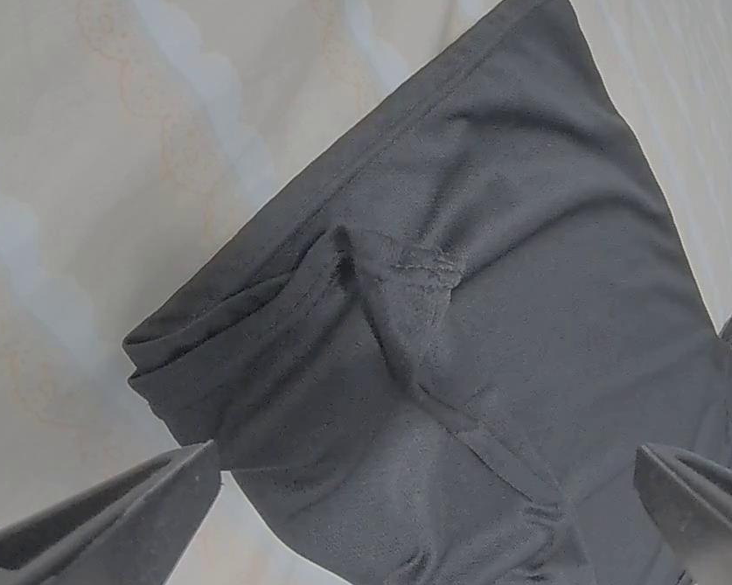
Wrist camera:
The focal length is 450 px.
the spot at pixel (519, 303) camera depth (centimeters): 21.9
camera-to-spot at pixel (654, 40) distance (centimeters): 32.2
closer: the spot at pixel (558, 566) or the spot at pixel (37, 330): spot at pixel (37, 330)
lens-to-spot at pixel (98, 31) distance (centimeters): 12.2
